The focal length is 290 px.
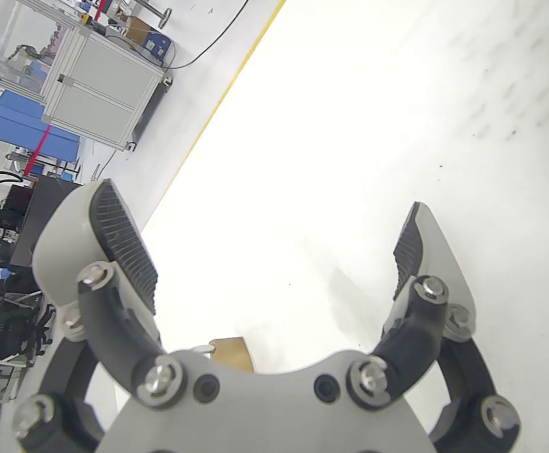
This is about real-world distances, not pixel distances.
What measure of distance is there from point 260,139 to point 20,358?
503.4 centimetres

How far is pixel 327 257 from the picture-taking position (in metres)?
0.227

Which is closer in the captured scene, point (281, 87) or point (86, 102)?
point (281, 87)

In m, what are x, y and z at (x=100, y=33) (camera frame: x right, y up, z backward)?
(-1.552, 1.705, -2.281)

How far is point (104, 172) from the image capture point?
369.4cm

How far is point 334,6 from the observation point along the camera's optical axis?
0.272 meters

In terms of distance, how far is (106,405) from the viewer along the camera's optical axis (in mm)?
1966

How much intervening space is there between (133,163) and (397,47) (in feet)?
10.377

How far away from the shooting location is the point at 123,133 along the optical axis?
282.6 centimetres

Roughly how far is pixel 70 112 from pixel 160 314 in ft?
9.753

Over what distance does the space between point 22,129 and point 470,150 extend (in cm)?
722.4

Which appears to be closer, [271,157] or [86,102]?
[271,157]

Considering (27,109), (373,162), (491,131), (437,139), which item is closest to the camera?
(491,131)

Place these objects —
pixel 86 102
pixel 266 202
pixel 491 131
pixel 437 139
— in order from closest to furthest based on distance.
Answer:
pixel 491 131
pixel 437 139
pixel 266 202
pixel 86 102

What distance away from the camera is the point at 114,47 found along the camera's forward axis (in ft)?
7.642

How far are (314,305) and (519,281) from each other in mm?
129

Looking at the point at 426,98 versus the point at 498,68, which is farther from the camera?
the point at 426,98

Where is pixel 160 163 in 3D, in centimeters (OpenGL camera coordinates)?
(-98.0, 53.4, -239.7)

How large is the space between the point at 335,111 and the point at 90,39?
296.9 centimetres

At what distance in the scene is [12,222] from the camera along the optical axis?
10.037 feet

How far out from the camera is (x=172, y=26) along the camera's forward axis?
3302mm

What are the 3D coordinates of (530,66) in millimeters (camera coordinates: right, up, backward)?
(151, 92, -149)

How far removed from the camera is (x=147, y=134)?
280.5 centimetres
